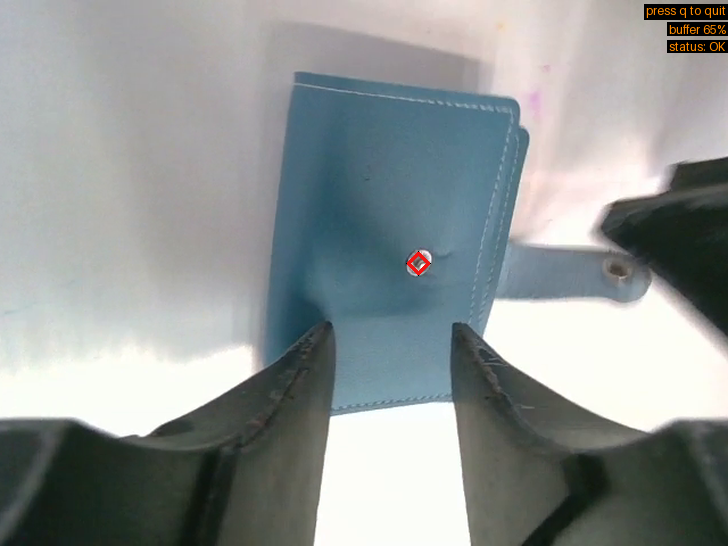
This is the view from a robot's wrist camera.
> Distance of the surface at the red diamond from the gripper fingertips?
~2.3 centimetres
